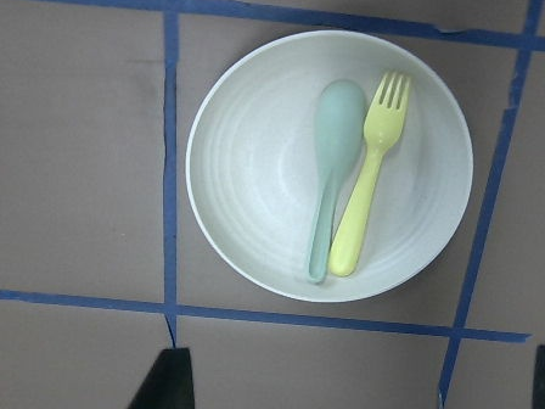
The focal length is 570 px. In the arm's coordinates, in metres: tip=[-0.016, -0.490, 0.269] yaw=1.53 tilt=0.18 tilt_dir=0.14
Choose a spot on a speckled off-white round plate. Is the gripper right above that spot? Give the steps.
Speckled off-white round plate: pixel (251, 145)
Going straight down, the gripper lands at: (332, 137)
Offset right in the image ≈ -0.058 m
Offset up in the image ≈ -0.005 m
Image right, in the arm's axes = (cos(yaw), sin(yaw)) = (cos(1.53), sin(1.53)) = (0.041, 0.999)
Image up, in the arm's axes = (-sin(yaw), cos(yaw)) = (-0.999, 0.041)
Move = offset right · image right + offset up · image up = -0.058 · (0.041, 0.999) + (-0.005) · (-0.999, 0.041) = (0.003, -0.058) m
Goal = tip + move = (-0.016, -0.490) + (0.003, -0.058) = (-0.013, -0.548) m
Length of the move = √(0.003² + (-0.058)²) = 0.058 m
Lined up (within 0.02 m)? 0.058 ≥ 0.02, so no
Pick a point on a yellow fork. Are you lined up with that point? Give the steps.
Yellow fork: pixel (386, 117)
Going straight down, the gripper lands at: (332, 137)
Offset right in the image ≈ 0.036 m
Offset up in the image ≈ 0.015 m
Image right, in the arm's axes = (cos(yaw), sin(yaw)) = (cos(1.53), sin(1.53)) = (0.041, 0.999)
Image up, in the arm's axes = (-sin(yaw), cos(yaw)) = (-0.999, 0.041)
Move = offset right · image right + offset up · image up = 0.036 · (0.041, 0.999) + 0.015 · (-0.999, 0.041) = (-0.014, 0.037) m
Goal = tip + move = (-0.016, -0.490) + (-0.014, 0.037) = (-0.030, -0.453) m
Length of the move = √((-0.014)² + 0.037²) = 0.040 m
Lined up (within 0.02 m)? 0.040 ≥ 0.02, so no
